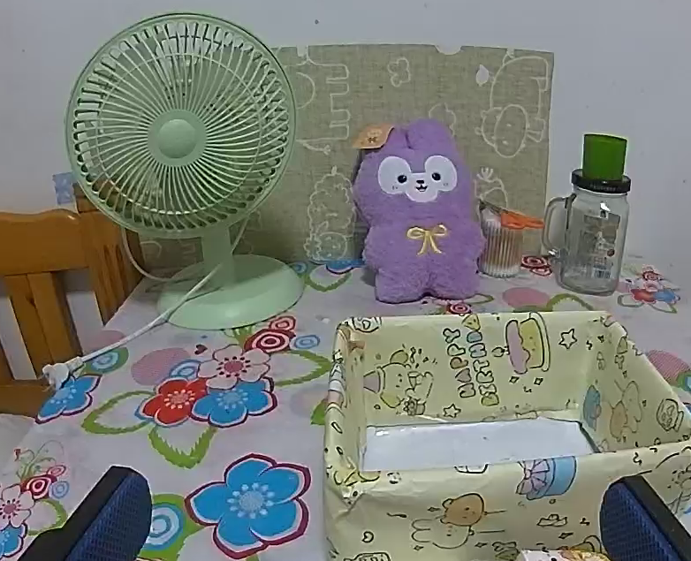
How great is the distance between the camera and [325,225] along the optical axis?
2.383 ft

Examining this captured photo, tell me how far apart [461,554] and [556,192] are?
1.890 feet

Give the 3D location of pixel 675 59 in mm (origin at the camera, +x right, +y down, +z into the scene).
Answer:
(458, -322, 620)

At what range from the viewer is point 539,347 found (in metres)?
0.364

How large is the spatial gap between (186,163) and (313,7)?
0.971 feet

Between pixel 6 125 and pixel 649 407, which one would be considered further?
pixel 6 125

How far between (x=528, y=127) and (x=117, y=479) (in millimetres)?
685

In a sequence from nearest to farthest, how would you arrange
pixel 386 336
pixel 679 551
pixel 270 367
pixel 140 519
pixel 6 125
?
pixel 679 551 < pixel 140 519 < pixel 386 336 < pixel 270 367 < pixel 6 125

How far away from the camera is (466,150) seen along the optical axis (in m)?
0.685

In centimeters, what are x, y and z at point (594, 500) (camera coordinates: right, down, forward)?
(12.1, 10.6, 22.9)

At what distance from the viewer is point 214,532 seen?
31.7cm

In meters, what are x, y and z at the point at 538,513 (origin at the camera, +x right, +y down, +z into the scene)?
(0.092, 0.111, 0.232)

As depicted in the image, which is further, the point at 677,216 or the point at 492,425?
the point at 677,216

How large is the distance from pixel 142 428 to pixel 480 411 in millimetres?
271

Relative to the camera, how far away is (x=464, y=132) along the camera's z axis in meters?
0.676

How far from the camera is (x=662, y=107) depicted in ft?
2.130

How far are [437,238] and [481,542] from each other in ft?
1.294

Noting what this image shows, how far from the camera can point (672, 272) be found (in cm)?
74.4

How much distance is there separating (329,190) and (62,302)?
43.3cm

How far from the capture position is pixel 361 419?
14.57 inches

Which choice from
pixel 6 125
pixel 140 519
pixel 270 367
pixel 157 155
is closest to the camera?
pixel 140 519

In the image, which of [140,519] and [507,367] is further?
[507,367]

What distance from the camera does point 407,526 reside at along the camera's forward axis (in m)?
0.236
